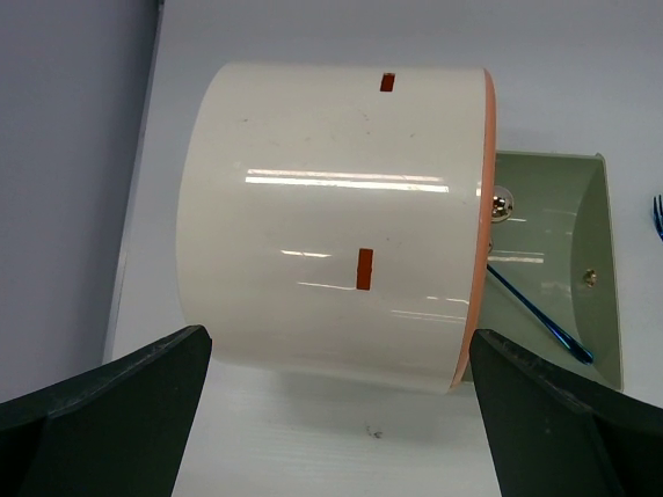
<question>How wide should I open the fingers to get around the cabinet?</question>
<answer>approx. 188 mm</answer>
<question>Order the drawer and the cabinet by distance to the camera: which is closest?</question>
<answer>the cabinet</answer>
